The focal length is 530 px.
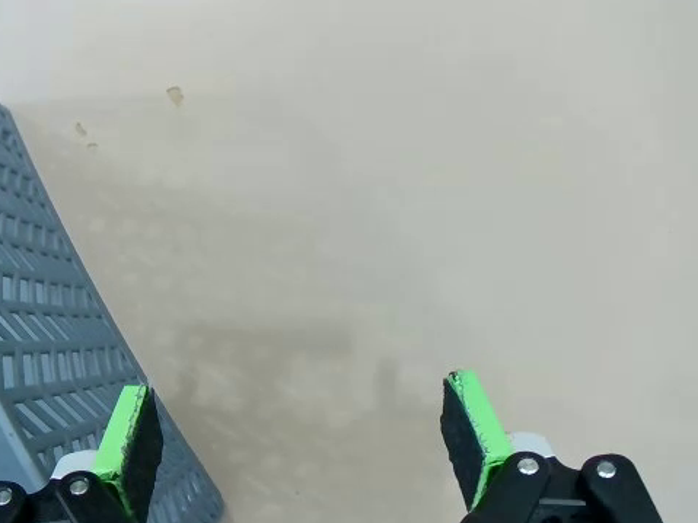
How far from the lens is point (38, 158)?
10.23 inches

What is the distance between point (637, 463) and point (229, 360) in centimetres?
22.1

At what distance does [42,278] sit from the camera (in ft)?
0.656

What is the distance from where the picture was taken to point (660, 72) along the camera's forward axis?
0.833 feet

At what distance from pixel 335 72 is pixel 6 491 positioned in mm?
235

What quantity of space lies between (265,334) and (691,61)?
0.289 metres

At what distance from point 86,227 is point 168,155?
5.9cm

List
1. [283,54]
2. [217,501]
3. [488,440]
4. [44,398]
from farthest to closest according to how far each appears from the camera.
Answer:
[283,54] → [217,501] → [44,398] → [488,440]

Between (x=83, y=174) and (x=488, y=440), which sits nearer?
(x=488, y=440)

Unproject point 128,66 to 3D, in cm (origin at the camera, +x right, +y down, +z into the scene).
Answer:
(-12.2, -10.8, 26.2)

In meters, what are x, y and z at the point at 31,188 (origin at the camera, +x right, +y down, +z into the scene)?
(-0.164, -0.036, 0.237)

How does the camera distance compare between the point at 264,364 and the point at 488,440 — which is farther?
the point at 264,364

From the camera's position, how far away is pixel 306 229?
0.253 metres

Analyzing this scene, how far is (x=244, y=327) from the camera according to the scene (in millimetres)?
250

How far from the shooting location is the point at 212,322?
0.822ft

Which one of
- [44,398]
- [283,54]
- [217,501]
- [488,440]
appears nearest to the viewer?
[488,440]

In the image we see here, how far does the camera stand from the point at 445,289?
24.9cm

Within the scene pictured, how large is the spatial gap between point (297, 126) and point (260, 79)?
33 mm

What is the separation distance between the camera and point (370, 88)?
257mm

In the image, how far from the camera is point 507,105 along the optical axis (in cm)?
25.4

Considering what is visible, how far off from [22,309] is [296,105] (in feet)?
0.530

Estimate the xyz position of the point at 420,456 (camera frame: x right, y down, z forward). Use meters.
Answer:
(0.035, 0.095, 0.243)
